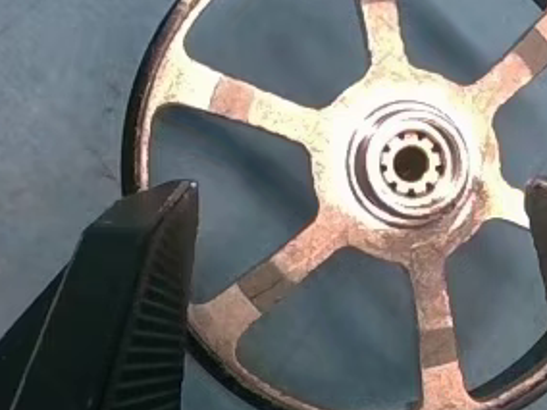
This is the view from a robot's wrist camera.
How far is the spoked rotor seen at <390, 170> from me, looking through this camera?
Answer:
11.2 centimetres
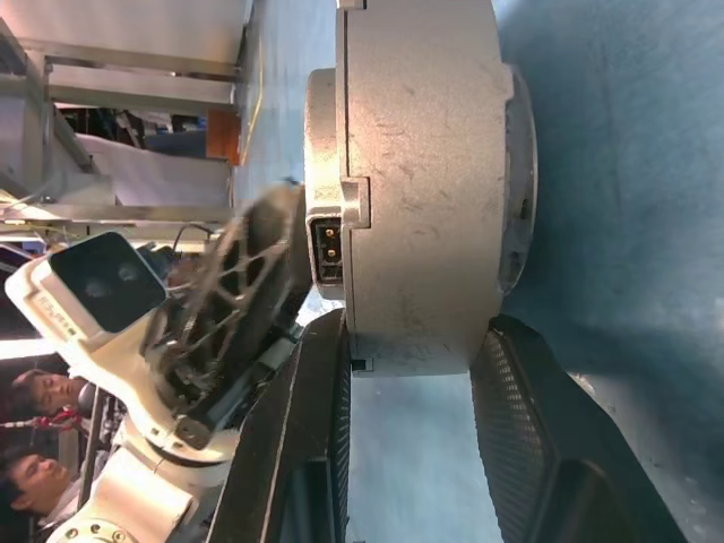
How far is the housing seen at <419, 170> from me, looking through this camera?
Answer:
7.3 centimetres
